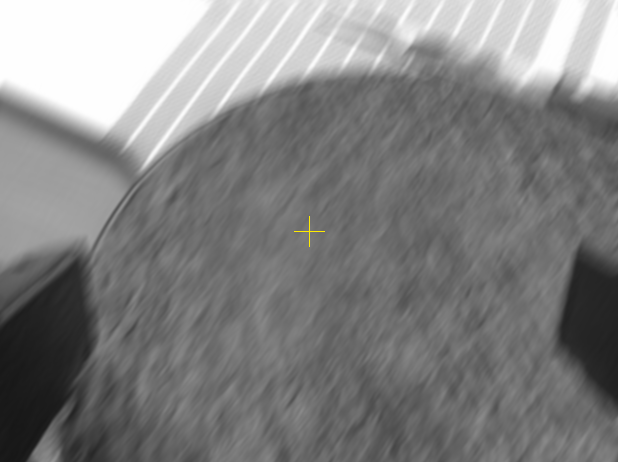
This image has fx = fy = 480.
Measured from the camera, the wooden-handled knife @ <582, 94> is 19.7 cm away.
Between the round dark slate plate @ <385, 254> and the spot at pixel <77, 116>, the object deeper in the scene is the spot at pixel <77, 116>.
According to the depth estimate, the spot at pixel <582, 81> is 21.3 cm from the camera.
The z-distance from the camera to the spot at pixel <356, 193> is 17.3 cm.
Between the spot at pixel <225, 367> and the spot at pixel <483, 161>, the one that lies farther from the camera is the spot at pixel <483, 161>.
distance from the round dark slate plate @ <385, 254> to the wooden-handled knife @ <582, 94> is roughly 10.9 cm
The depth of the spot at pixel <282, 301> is 15.6 cm.
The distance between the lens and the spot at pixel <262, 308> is 15.5 cm.
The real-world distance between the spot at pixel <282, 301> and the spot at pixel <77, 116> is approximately 12.7 cm.
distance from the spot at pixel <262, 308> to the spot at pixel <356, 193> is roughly 5.4 cm
